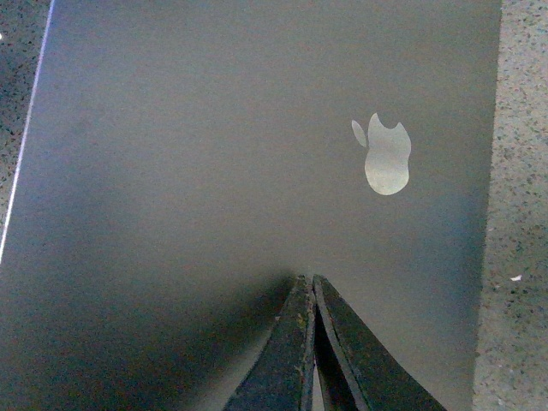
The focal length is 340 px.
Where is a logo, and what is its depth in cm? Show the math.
Location: (387, 154)
Edges: (375, 112), (397, 192)
Size in the image = sqrt((397 - 375)^2 + (192 - 112)^2) = 83 px
True size: about 3.4 cm
Distance from the camera = focal length * true size / size in the image = 340 * 3.4 / 83 = 13.9 cm
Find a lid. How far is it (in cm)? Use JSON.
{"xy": [215, 154], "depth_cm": 9.0}
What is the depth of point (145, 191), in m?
0.079
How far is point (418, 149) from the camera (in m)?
0.155
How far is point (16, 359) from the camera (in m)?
0.065
